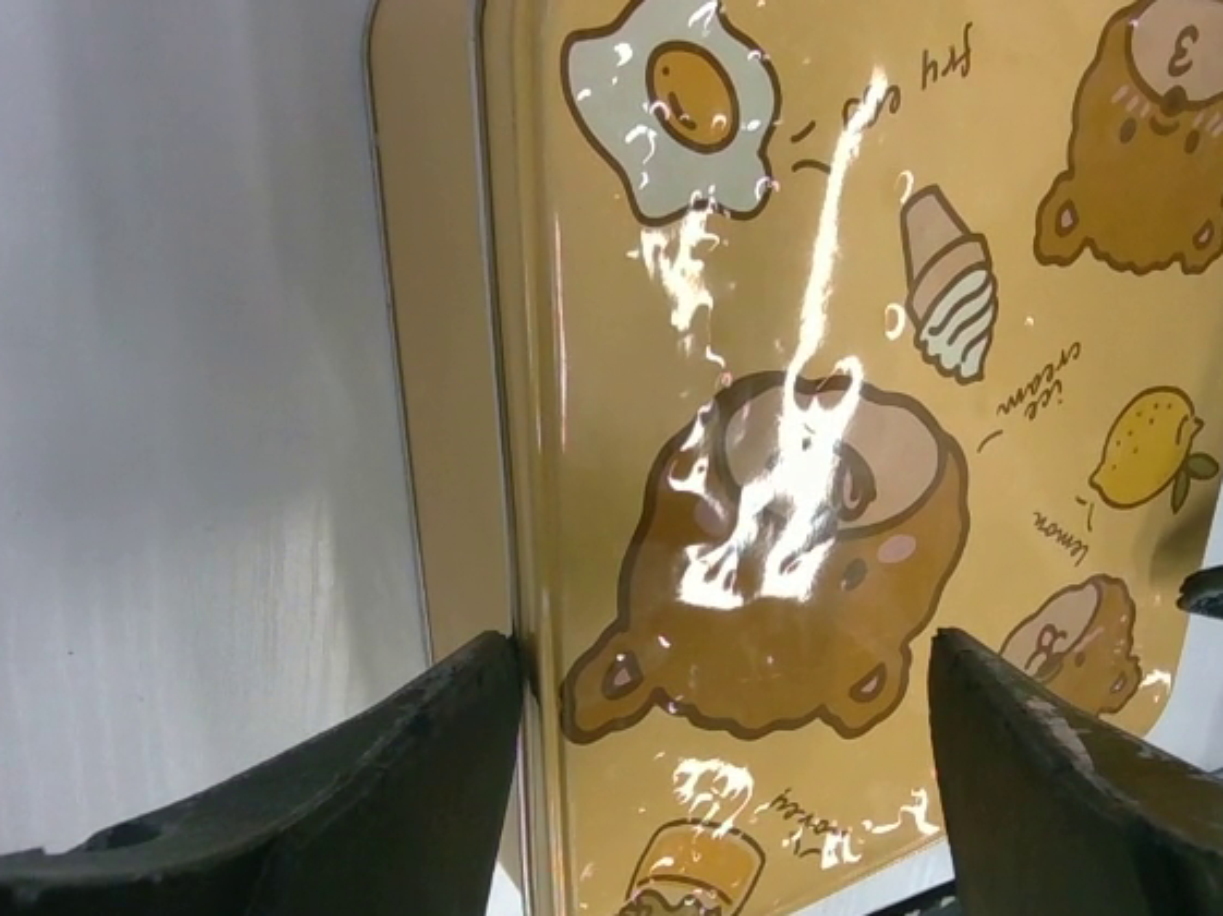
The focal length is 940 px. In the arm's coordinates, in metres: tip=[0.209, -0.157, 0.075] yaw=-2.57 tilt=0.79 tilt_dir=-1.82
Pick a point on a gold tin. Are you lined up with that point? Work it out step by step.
Gold tin: pixel (890, 223)
Going straight down, the gripper lands at: (690, 623)
Offset right in the picture: about 0.037 m
Offset up in the picture: about 0.062 m
Picture right, in the arm's axes = (cos(yaw), sin(yaw)) = (cos(-2.57), sin(-2.57)) = (-0.841, -0.541)
Picture up, in the arm's axes = (-sin(yaw), cos(yaw)) = (0.541, -0.841)
Move = offset right * picture right + offset up * picture up = 0.037 * (-0.841, -0.541) + 0.062 * (0.541, -0.841) = (0.002, -0.072) m
Goal = tip + move = (0.209, -0.157) + (0.002, -0.072) = (0.211, -0.229) m
Length of the move = sqrt(0.002^2 + (-0.072)^2) = 0.072 m
Lined up (within 0.02 m)? 0.072 >= 0.02, so no
